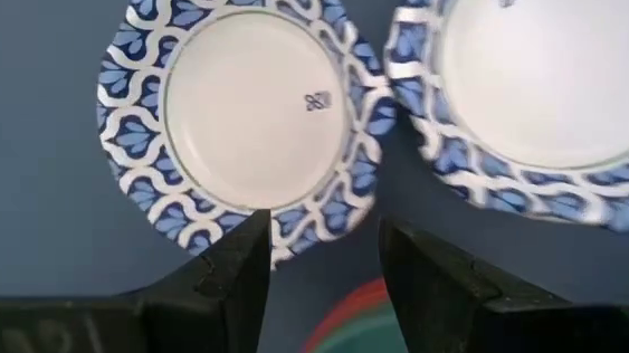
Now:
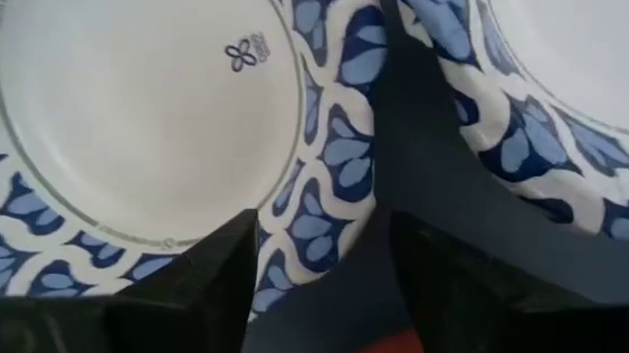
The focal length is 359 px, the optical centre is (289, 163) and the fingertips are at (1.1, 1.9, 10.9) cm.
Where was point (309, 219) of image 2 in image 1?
[335, 204]
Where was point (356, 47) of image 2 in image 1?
[378, 116]
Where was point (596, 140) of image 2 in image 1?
[494, 162]
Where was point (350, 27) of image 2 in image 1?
[376, 105]
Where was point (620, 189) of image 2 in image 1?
[495, 184]
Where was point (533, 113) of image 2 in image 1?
[456, 144]
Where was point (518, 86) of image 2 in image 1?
[451, 131]
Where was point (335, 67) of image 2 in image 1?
[365, 123]
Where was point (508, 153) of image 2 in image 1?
[440, 161]
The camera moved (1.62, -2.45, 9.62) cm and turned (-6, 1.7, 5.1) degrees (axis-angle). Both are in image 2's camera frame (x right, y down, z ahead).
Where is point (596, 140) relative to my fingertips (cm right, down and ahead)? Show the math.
Same point in image 1: (494, 162)
Lens distortion: small
With the camera's turn undone = (494, 162) rotated by (6, -1.7, -5.1) degrees = (479, 107)
Disparity in x = 479 - 596 = -117 px
Pixels from centre = 479 - 289 = 190 px
Depth = (focal length · move right - pixels from centre · move ahead) / disparity = (359 · 1.62 - 190 · 9.62) / (-117) = (581.58 - 1827.8) / (-117) = -1246.22 / (-117) = 10.7 cm
Right of the camera = (x - centre x) · depth / focal length = (596 - 289) · 10.7 / 359 = 9.2 cm
Down from the camera = (y - centre y) · depth / focal length = (140 - 163) · 10.7 / 359 = -0.7 cm
From the fingertips = (right, down, depth) - fingertips = (9.2, -0.7, 10.7) - (1.1, 1.9, 10.9) = (8.1, -2.6, -0.2) cm
Would the fingertips close on that exact spot? no
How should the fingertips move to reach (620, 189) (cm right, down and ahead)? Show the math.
Same point in image 1: (495, 184)
Lens distortion: small
With the camera's turn undone = (495, 184) rotated by (6, -1.7, -5.1) degrees = (481, 129)
Disparity in x = 481 - 620 = -139 px
Pixels from centre = 481 - 289 = 192 px
Depth = (focal length · move right - pixels from centre · move ahead) / disparity = (359 · 1.62 - 192 · 9.62) / (-139) = (581.58 - 1847.04) / (-139) = -1265.46 / (-139) = 9.1 cm
Right of the camera = (x - centre x) · depth / focal length = (620 - 289) · 9.1 / 359 = 8.4 cm
Down from the camera = (y - centre y) · depth / focal length = (189 - 163) · 9.1 / 359 = 0.7 cm
From the fingertips = (right, down, depth) - fingertips = (8.4, 0.7, 9.1) - (1.1, 1.9, 10.9) = (7.3, -1.2, -1.8) cm
Would the fingertips close on that exact spot? no
